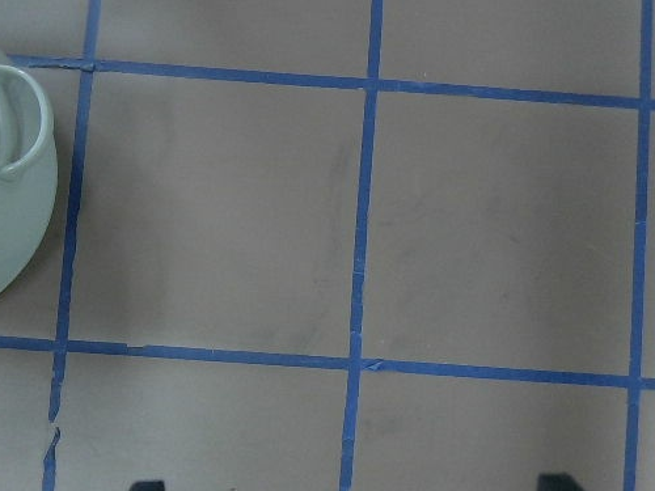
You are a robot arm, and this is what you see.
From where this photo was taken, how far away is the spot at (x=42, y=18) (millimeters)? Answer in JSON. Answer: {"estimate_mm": 512}
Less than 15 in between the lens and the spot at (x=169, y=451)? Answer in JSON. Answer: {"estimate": false}
